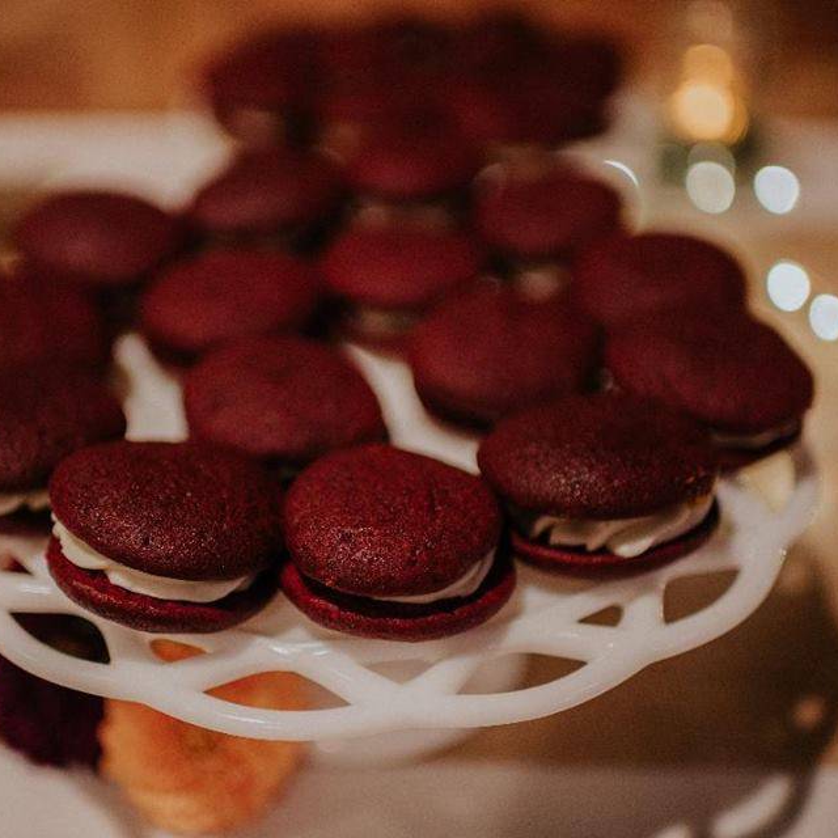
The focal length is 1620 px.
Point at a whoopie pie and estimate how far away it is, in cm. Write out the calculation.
Position in the image: (601, 482)
Edge pixels: (481, 472), (714, 495)
Size in the image = √((714 − 481)² + (495 − 472)²) = 234 px
Actual size ≈ 6.7 cm
Depth = focal length × actual size ÷ size in the image = 1620 × 6.7 ÷ 234 = 46.4 cm
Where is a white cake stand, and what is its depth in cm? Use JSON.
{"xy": [352, 663], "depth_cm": 43.3}
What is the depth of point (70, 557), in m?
0.450
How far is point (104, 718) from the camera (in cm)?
47.4
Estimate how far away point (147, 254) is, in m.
0.595
